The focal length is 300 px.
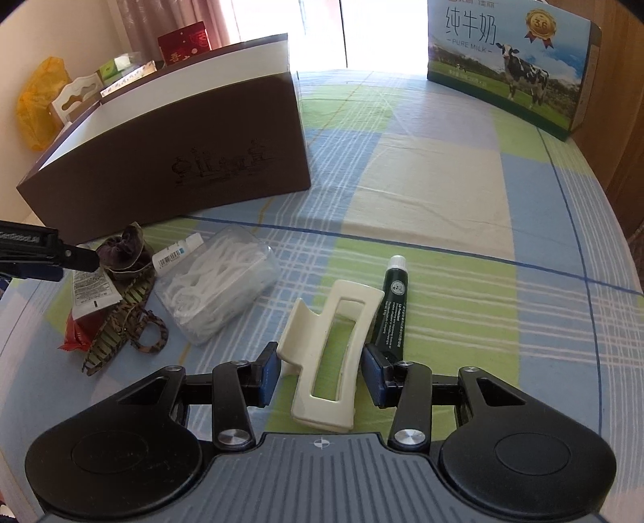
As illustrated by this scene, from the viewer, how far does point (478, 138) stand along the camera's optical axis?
313 millimetres

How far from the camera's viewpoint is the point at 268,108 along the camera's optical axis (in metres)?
0.21

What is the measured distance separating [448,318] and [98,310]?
259mm

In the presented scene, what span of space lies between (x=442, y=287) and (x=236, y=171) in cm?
20.1

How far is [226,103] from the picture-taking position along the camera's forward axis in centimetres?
19.7

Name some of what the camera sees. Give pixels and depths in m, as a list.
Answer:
- checked cloth [443, 193]: 0.259 m

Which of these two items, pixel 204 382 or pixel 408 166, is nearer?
pixel 204 382

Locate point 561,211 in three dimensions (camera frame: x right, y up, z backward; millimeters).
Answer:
(246, 69, -230)

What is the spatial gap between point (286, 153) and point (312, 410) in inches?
8.21

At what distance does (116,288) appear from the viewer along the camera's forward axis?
22.9 centimetres

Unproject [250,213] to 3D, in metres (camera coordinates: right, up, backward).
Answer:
(-0.068, 0.062, -0.276)

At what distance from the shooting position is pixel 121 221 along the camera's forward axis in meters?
0.28

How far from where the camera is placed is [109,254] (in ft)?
0.73

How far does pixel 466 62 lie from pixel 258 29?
4.853 feet

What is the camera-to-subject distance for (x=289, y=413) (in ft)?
0.54

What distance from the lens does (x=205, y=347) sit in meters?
0.20

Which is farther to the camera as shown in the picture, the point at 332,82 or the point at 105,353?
the point at 332,82

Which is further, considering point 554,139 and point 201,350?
point 554,139
